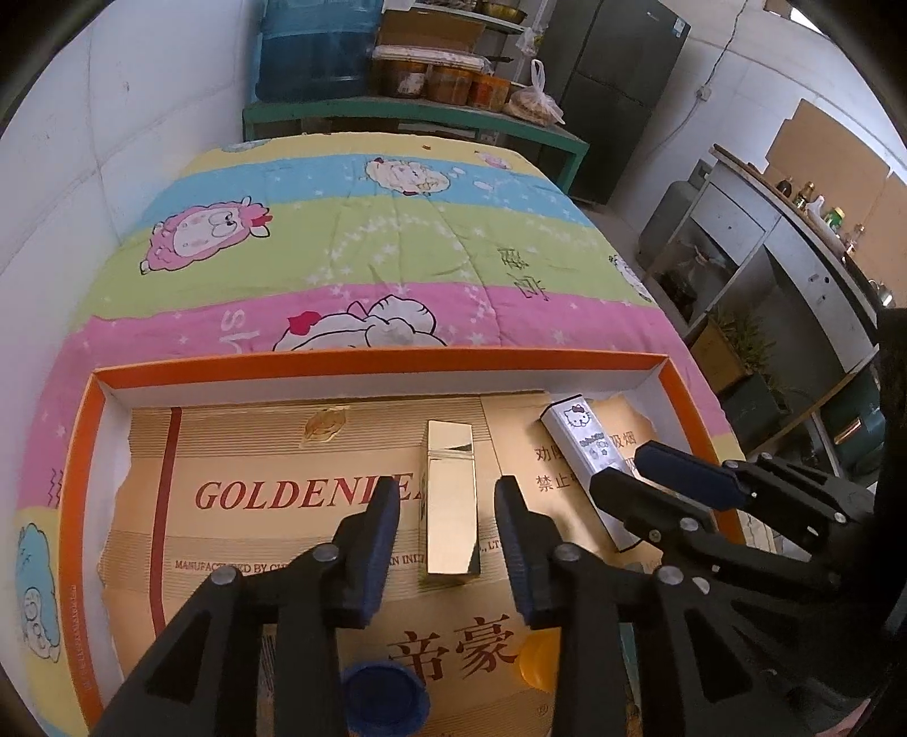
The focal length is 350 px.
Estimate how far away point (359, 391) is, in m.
0.14
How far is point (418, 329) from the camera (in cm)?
18.2
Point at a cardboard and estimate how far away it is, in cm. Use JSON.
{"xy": [272, 453], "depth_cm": 12.8}
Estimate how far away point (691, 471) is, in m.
0.12
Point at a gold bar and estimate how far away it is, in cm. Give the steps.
Location: (451, 504)
Edges: (424, 499), (477, 499)
Apparent size = 477 - 424 = 53 px
Real size ~ 1.8 cm
Depth = focal length * real size / apparent size = 350 * 1.8 / 53 = 11.9 cm
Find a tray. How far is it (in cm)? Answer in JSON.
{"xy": [363, 362], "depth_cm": 13.2}
